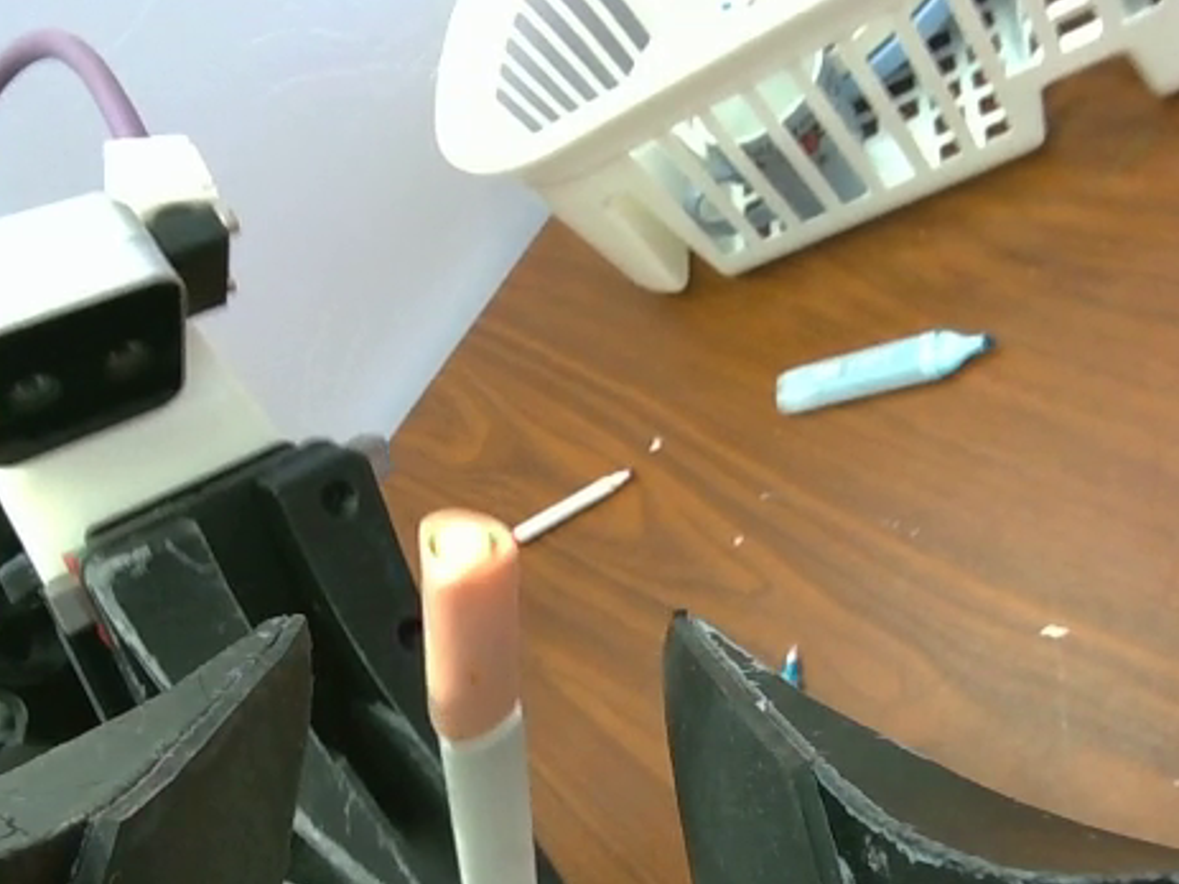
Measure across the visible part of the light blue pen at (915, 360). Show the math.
True span ≈ 9.9 cm
Endpoints: (777, 395), (992, 341)
Span in pixels = √((992 - 777)² + (395 - 341)²) = 222 px
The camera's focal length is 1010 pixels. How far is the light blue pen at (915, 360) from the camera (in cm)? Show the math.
Depth = focal length × true span / span in pixels = 1010 × 9.9 / 222 = 45.0 cm
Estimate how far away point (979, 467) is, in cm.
42.9
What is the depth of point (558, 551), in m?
0.571
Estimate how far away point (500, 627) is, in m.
0.128
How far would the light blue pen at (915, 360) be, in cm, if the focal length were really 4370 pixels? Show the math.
Depth = focal length × true span / span in pixels = 4370 × 9.9 / 222 = 194.9 cm
